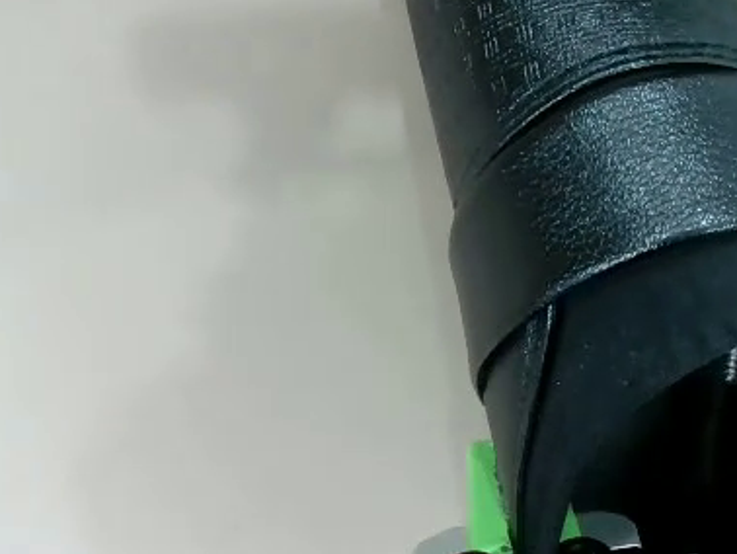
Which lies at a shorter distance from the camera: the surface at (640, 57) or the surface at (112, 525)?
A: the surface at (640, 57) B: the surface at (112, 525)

A

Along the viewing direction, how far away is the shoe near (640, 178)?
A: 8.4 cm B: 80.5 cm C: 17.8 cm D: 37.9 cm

A

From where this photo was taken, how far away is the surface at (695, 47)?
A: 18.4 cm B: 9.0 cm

B

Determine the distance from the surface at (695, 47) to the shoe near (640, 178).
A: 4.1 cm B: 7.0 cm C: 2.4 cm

C

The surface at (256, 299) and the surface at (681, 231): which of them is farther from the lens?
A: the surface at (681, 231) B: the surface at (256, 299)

B

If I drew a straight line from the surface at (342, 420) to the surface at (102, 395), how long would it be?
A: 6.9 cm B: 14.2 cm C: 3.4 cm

A

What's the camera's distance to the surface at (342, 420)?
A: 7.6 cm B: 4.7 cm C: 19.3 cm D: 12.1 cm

C

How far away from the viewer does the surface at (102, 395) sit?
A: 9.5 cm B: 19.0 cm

B

